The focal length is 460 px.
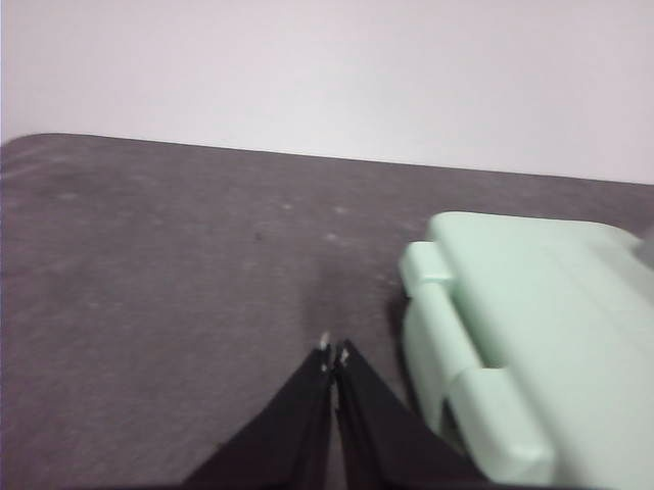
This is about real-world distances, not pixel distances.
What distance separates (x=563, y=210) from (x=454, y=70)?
0.824ft

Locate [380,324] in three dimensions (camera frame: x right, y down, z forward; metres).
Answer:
(0.037, 0.063, 0.371)

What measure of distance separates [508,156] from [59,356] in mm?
670

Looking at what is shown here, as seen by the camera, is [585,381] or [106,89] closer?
[585,381]

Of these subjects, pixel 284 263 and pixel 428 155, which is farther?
pixel 428 155

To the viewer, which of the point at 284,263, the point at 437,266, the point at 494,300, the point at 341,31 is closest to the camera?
the point at 494,300

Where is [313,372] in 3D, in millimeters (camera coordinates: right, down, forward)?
(-5, 27, 100)

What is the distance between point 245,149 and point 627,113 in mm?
591

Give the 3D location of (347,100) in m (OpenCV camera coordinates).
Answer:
(0.020, -0.213, 0.683)

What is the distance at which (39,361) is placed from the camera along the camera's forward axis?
0.986 feet

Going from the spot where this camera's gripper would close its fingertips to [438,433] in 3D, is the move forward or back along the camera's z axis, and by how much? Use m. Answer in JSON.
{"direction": "forward", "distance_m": 0.121}

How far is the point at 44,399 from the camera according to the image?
276mm

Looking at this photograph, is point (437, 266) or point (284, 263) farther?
point (284, 263)

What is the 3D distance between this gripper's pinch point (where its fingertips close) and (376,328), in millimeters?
248

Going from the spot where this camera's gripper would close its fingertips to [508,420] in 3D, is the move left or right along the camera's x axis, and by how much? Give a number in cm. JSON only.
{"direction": "right", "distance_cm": 7.1}

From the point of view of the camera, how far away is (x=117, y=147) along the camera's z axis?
0.656m

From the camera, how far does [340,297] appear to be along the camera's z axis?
1.301ft

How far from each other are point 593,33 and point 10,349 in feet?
2.536

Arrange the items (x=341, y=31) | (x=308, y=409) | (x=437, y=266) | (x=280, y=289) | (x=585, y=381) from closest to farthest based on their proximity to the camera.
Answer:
(x=308, y=409) < (x=585, y=381) < (x=437, y=266) < (x=280, y=289) < (x=341, y=31)

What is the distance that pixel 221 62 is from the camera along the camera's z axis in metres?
0.642

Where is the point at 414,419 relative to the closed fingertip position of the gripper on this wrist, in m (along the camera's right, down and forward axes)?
(0.013, 0.001, -0.041)

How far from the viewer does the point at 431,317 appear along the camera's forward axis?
0.868ft

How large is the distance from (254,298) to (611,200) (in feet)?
1.850

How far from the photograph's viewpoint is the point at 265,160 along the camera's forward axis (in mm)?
674

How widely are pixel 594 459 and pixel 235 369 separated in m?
0.216

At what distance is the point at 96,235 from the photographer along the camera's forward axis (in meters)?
0.442

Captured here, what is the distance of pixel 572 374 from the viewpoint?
0.689 ft
